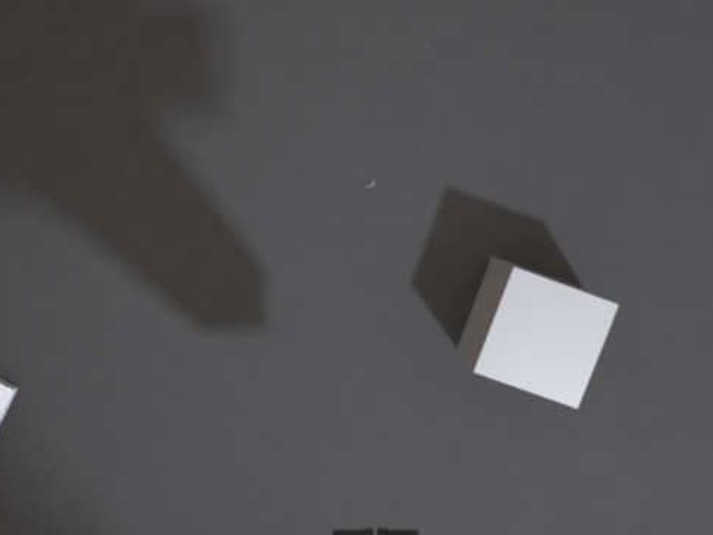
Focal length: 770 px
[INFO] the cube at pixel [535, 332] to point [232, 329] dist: 9 centimetres
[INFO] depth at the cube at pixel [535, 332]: 20 centimetres
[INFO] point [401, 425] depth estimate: 24 centimetres
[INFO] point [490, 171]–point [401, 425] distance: 8 centimetres
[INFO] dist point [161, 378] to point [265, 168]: 7 centimetres
